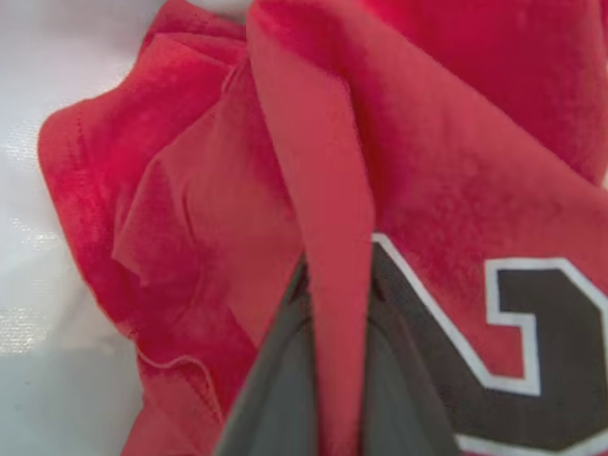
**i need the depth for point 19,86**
16.3 cm.

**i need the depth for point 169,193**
15.6 cm.

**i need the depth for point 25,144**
17.1 cm.

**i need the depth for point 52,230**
17.9 cm.

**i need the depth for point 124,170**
17.5 cm.

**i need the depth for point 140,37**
17.9 cm.

